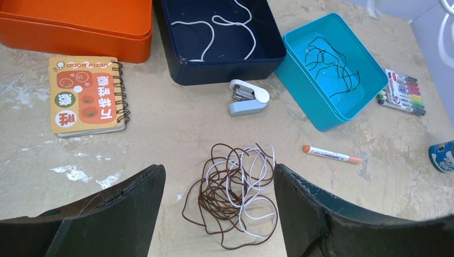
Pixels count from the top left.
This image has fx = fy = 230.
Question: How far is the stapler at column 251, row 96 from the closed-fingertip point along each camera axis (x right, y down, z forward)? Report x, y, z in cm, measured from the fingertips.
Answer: 4.1, -8.0, 22.1

